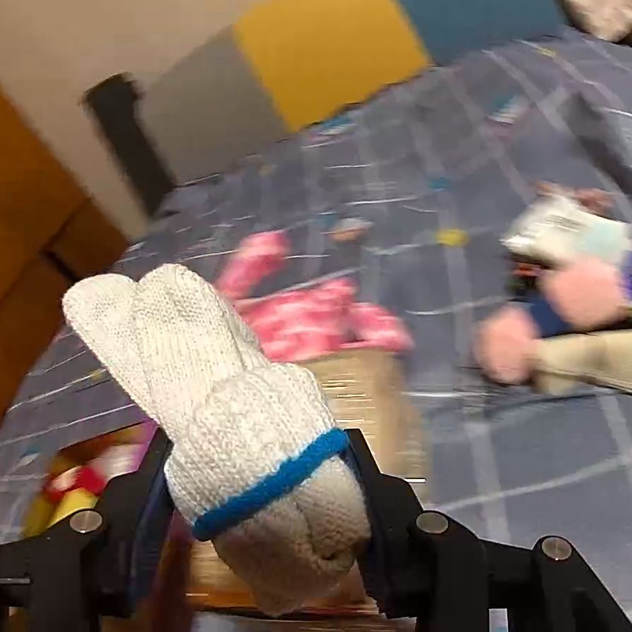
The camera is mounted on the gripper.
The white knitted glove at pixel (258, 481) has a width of 0.038m.
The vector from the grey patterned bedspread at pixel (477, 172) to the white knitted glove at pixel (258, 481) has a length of 0.577m.
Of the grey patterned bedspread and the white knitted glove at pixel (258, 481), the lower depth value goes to the white knitted glove.
